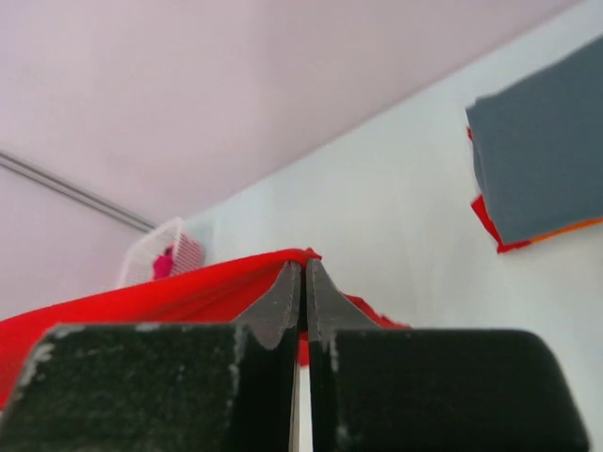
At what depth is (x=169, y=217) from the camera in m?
1.075

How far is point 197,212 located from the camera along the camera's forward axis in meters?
1.053

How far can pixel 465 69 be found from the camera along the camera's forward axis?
66.4cm

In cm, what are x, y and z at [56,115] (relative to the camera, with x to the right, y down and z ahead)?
(-51.5, -23.3, 75.1)

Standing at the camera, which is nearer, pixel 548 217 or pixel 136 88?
pixel 548 217

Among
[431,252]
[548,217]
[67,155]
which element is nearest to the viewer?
[548,217]

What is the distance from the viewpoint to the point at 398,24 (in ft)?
2.028

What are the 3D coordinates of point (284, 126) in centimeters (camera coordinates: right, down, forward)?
(-4.7, -22.1, 79.9)

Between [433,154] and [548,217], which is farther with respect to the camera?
[433,154]

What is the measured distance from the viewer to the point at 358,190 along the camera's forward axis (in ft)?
2.314

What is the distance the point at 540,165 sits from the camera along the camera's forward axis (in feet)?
1.333

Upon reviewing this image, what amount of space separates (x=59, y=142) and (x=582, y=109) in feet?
3.115

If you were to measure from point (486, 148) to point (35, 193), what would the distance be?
3.281 feet

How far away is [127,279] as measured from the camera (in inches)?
39.22

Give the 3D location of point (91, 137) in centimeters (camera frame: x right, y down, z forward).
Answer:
(-47.1, -20.1, 80.3)

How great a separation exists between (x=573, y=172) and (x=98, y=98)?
2.600 ft

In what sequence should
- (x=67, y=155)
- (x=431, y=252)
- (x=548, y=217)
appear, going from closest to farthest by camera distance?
(x=548, y=217)
(x=431, y=252)
(x=67, y=155)

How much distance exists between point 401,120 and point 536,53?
23.5cm

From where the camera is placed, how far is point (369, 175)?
0.703 metres

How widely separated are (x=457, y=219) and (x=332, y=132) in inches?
14.61

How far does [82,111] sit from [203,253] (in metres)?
0.417

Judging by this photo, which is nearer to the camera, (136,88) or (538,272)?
(538,272)

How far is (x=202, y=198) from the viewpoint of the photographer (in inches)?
39.42
